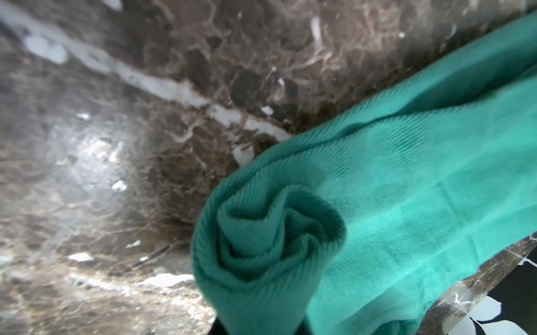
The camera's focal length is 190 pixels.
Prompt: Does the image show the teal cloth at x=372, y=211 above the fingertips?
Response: yes

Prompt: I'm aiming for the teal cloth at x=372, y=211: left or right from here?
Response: right

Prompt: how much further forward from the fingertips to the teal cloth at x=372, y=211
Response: 16 millimeters

